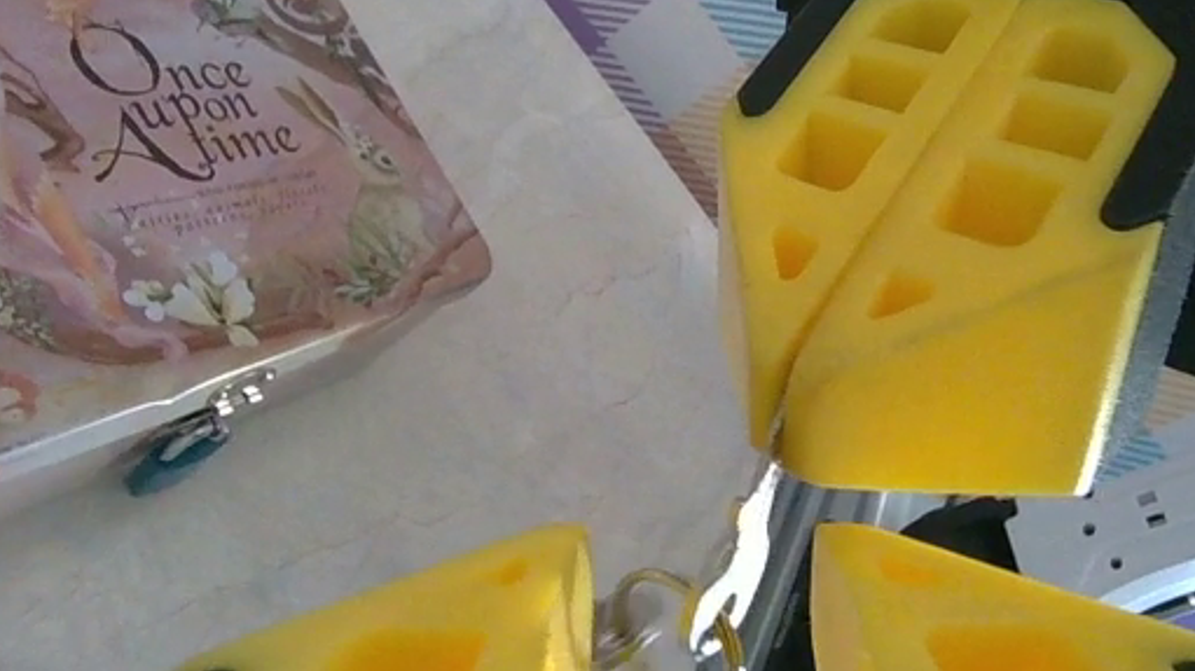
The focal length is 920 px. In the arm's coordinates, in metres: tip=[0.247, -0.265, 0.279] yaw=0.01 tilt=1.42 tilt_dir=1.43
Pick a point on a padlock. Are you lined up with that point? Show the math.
Padlock: pixel (171, 452)
Spot straight below the gripper: (703, 572)
Offset right in the picture: about -0.010 m
Offset up in the picture: about 0.124 m
Picture right, in the arm's axes = (cos(yaw), sin(yaw)) = (cos(0.01), sin(0.01)) = (1.000, 0.010)
Picture up, in the arm's axes = (-sin(yaw), cos(yaw)) = (-0.010, 1.000)
Move = offset right * picture right + offset up * picture up = -0.010 * (1.000, 0.010) + 0.124 * (-0.010, 1.000) = (-0.011, 0.124) m
Target = tip + move = (0.247, -0.265) + (-0.011, 0.124) = (0.236, -0.141) m
Distance to move = sqrt((-0.011)^2 + 0.124^2) = 0.124 m
Lined up (within 0.02 m)? 0.124 >= 0.02, so no
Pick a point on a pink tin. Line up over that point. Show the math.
Pink tin: pixel (183, 199)
Spot straight below the gripper: (703, 572)
Offset right in the picture: about -0.050 m
Offset up in the picture: about 0.174 m
Picture right, in the arm's axes = (cos(yaw), sin(yaw)) = (cos(0.01), sin(0.01)) = (1.000, 0.010)
Picture up, in the arm's axes = (-sin(yaw), cos(yaw)) = (-0.010, 1.000)
Move = offset right * picture right + offset up * picture up = -0.050 * (1.000, 0.010) + 0.174 * (-0.010, 1.000) = (-0.052, 0.173) m
Target = tip + move = (0.247, -0.265) + (-0.052, 0.173) = (0.195, -0.092) m
Distance to move = sqrt((-0.052)^2 + 0.173^2) = 0.181 m
Lined up already (within 0.02 m)? 0.181 >= 0.02, so no
